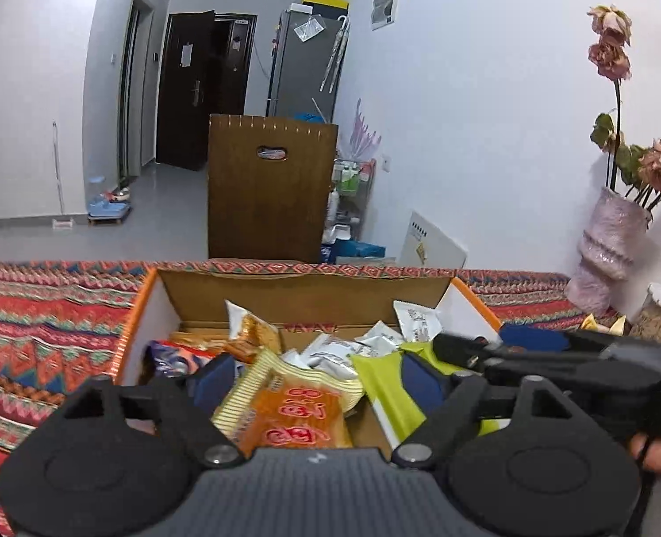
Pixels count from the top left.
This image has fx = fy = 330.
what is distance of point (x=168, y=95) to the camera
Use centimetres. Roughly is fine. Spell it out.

three hundred thirty-eight centimetres

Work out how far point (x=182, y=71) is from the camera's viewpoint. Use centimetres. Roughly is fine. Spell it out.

three hundred twenty-seven centimetres

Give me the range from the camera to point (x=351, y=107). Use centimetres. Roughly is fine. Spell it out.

two hundred twenty-three centimetres

